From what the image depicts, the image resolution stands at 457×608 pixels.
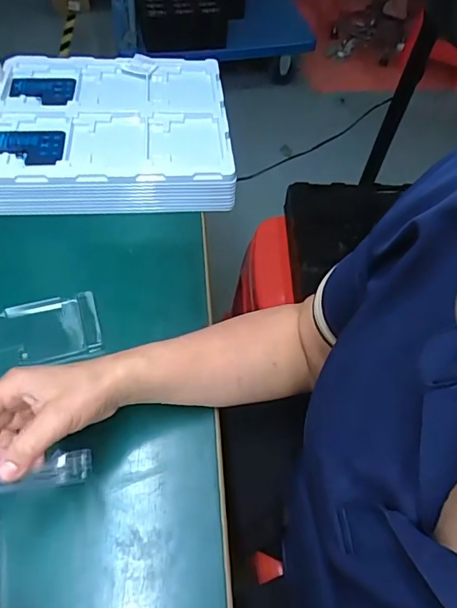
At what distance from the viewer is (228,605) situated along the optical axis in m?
0.378

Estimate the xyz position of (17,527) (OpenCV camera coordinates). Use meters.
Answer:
(-0.169, 0.179, 0.385)

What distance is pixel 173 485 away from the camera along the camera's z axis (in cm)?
42.0

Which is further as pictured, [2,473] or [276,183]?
[276,183]

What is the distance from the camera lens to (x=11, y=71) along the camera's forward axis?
68.8 centimetres

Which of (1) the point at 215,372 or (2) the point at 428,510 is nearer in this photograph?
(2) the point at 428,510

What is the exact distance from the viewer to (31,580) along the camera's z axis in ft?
1.206

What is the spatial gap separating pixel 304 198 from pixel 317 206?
1.26 inches

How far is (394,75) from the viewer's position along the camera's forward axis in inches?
81.30

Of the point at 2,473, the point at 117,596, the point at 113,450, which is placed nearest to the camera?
the point at 2,473

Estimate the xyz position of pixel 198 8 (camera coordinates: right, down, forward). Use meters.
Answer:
(-0.119, -1.177, 1.838)

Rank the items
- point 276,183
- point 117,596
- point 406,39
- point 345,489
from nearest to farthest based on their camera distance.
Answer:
point 345,489, point 117,596, point 276,183, point 406,39

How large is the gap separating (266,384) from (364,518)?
196 mm

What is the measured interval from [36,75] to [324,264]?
56.5cm

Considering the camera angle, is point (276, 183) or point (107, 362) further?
point (276, 183)

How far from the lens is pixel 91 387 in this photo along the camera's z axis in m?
0.371

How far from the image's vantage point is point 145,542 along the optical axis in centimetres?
39.3

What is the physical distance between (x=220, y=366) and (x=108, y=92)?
46.7cm

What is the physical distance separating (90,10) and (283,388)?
2694mm

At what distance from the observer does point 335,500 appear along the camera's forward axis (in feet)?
0.973

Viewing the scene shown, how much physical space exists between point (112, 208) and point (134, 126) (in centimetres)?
12.5

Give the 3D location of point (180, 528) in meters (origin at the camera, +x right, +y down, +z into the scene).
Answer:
(-0.040, 0.187, 0.401)

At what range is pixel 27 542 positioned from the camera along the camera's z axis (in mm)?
381
